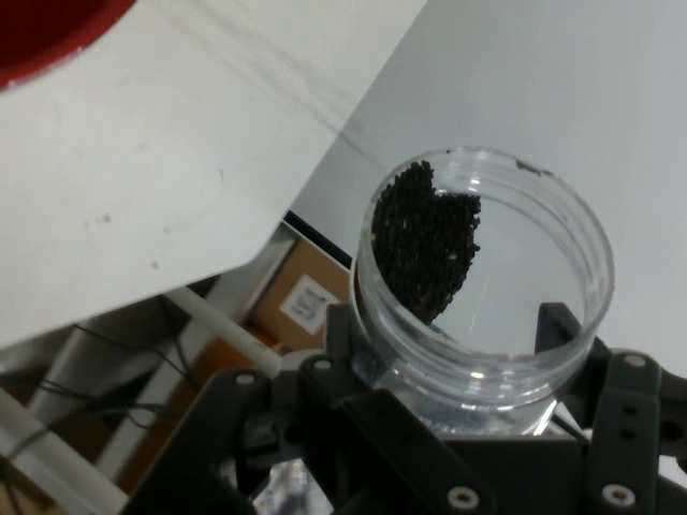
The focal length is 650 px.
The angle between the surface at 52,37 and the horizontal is 63 degrees.
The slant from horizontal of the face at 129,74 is 0 degrees.
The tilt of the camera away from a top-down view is 82 degrees.
